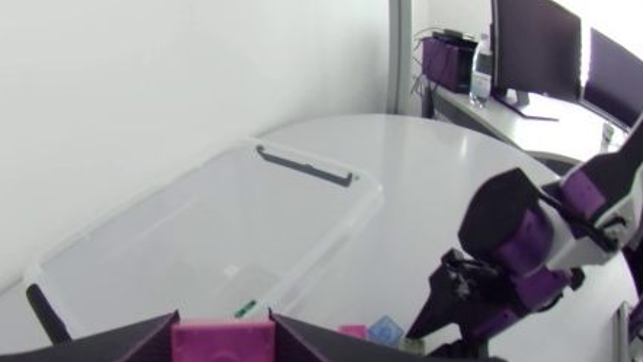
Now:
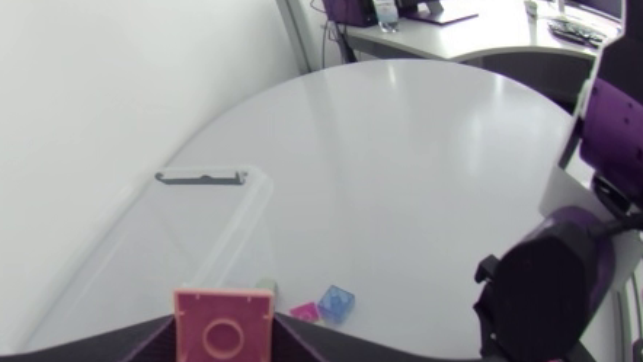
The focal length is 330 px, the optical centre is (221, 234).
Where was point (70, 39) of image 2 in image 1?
out of view
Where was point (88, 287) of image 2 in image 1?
[150, 230]
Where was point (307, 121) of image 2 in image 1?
[386, 157]
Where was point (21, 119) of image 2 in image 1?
[121, 45]
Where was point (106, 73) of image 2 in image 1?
[215, 37]
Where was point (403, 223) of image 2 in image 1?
hidden
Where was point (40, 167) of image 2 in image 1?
[121, 99]
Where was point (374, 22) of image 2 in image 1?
[465, 91]
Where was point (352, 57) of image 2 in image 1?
[432, 115]
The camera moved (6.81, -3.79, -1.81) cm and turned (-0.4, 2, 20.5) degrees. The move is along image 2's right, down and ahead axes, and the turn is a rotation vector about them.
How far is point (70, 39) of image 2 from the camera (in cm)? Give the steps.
Same point in image 1: out of view, so can't triangulate
Depth by eye: about 52.6 cm
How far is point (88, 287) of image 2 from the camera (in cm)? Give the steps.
Same point in image 1: (150, 230)
Lens distortion: too large to triangulate
Depth by eye: about 34.3 cm
